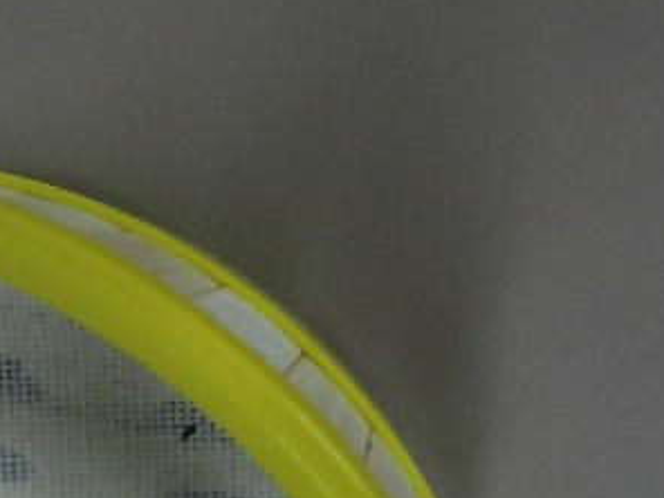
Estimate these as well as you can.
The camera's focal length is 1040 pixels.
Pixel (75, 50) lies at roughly 193 millimetres from the camera.
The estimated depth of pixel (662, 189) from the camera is 186 millimetres.
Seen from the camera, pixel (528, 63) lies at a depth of 188 millimetres.
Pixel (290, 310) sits 191 millimetres from the camera.
